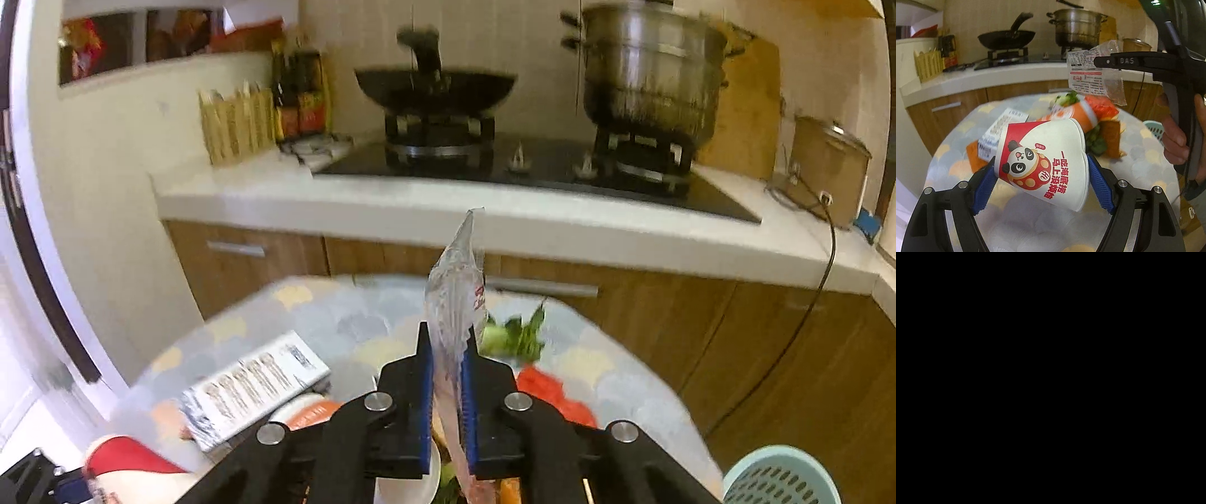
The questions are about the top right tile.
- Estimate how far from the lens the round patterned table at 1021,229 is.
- It's about 13.8 cm away.
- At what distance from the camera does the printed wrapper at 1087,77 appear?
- Roughly 23.8 cm.
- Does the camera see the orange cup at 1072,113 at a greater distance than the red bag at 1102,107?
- No
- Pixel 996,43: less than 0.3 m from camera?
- No
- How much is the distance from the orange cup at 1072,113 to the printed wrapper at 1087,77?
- Close to 8.5 cm.
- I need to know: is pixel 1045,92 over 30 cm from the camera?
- Yes
